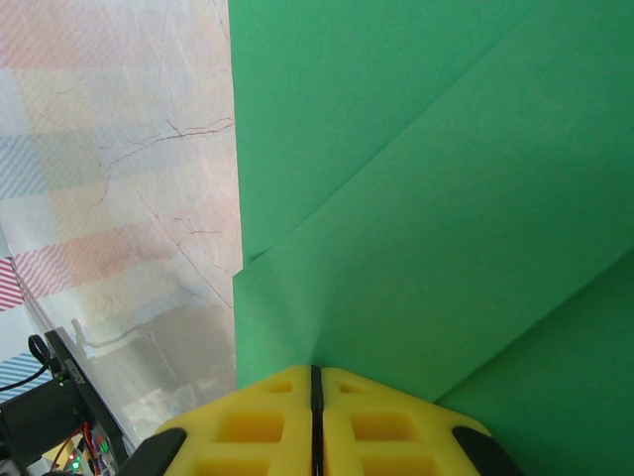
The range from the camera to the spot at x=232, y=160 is 0.09 meters.
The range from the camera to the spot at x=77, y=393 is 0.38 meters.
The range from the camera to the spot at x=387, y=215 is 0.07 meters.
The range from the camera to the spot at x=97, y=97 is 0.14 meters.
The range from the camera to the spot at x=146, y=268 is 0.16 meters.
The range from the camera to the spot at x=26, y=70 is 0.20 meters.
